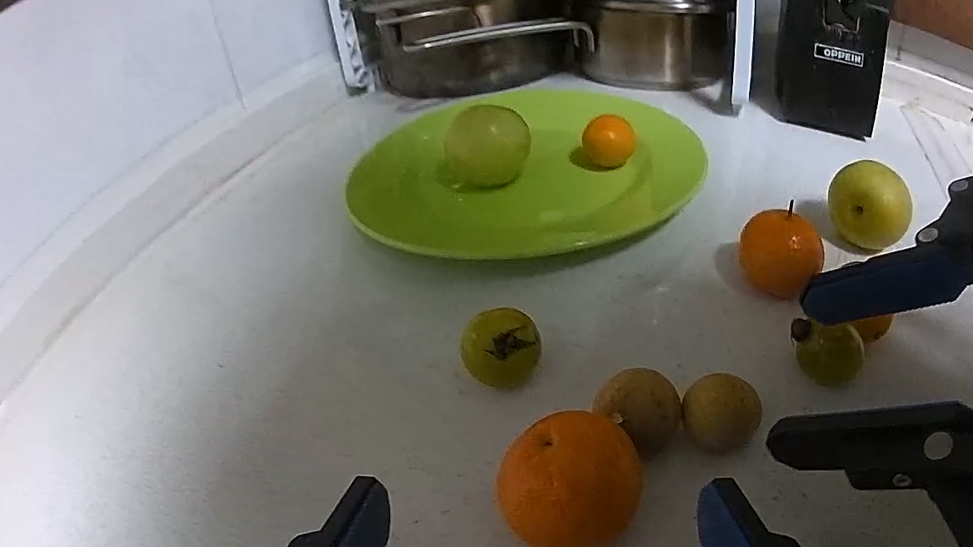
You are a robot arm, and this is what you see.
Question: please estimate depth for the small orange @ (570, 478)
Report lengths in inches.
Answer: 5.2 in

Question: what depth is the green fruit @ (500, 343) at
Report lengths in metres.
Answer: 0.179 m

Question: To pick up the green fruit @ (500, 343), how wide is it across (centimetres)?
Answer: 2.9 cm

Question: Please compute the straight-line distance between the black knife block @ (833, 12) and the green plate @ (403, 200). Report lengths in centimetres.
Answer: 34.9 cm

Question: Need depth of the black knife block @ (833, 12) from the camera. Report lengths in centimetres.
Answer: 28.3 cm

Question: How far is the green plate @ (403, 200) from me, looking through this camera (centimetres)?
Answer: 28.6 cm

